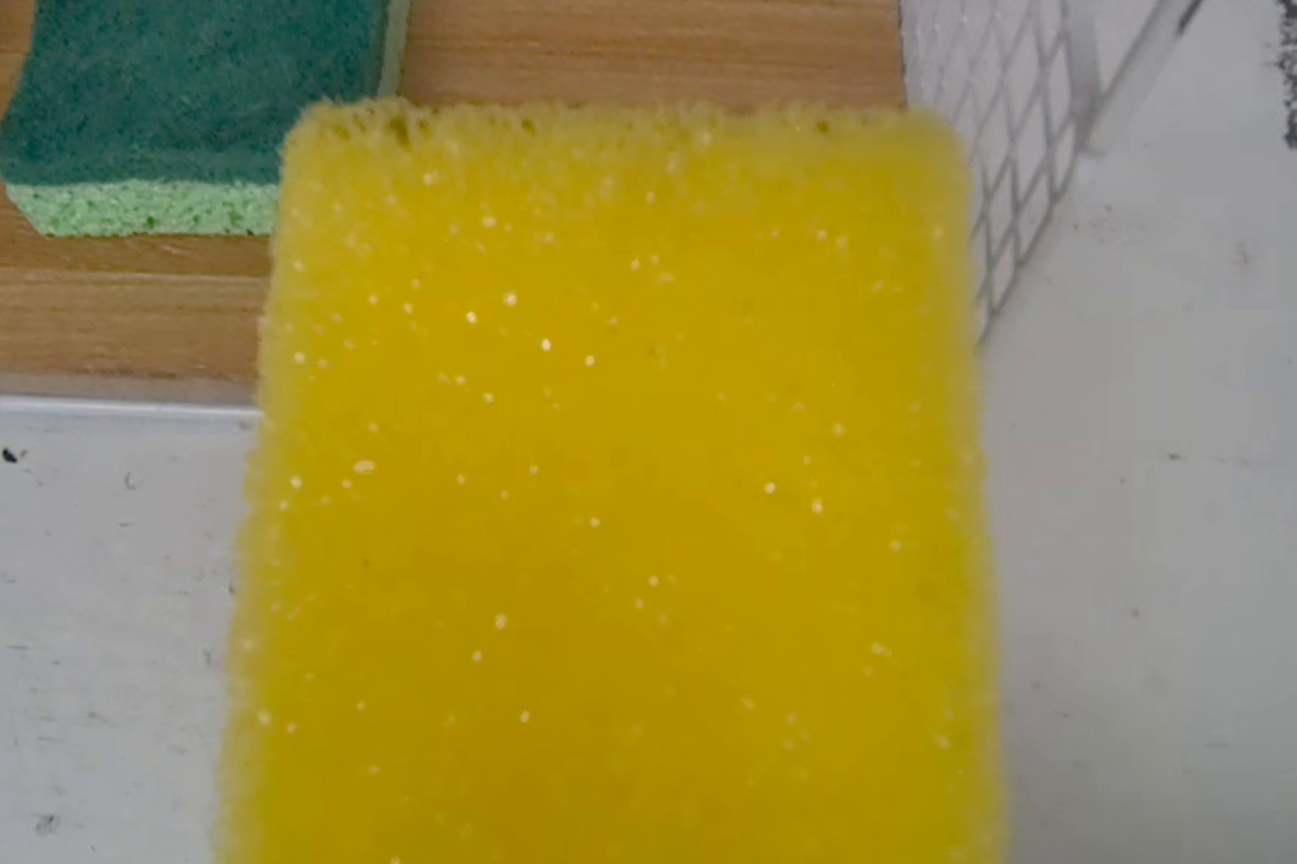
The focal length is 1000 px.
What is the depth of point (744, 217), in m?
0.094
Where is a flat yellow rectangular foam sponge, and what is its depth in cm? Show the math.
Pixel: (621, 636)
Edge pixels: (224, 781), (999, 781)
Apparent size = 999 − 224 = 775 px
True size ≈ 6.5 cm
Depth = focal length × true size / apparent size = 1000 × 6.5 / 775 = 8.4 cm
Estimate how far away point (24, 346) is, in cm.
19.5
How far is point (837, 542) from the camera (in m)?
0.087
